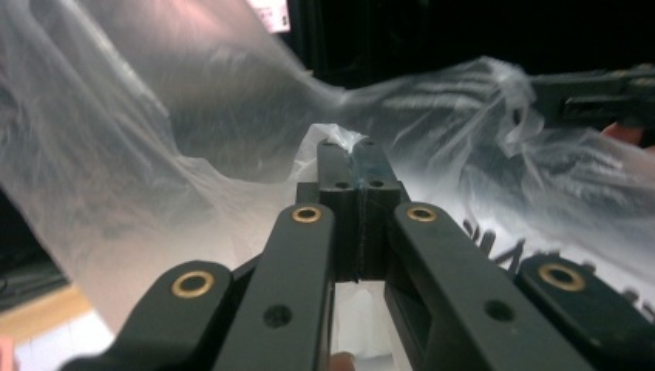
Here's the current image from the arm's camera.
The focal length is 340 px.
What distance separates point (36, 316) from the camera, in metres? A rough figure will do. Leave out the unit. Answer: 0.38
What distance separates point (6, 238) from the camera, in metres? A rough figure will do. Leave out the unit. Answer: 1.40
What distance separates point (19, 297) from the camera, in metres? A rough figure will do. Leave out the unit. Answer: 1.30
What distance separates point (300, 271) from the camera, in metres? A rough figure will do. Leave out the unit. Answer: 0.06
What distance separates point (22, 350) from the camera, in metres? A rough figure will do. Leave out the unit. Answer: 0.33
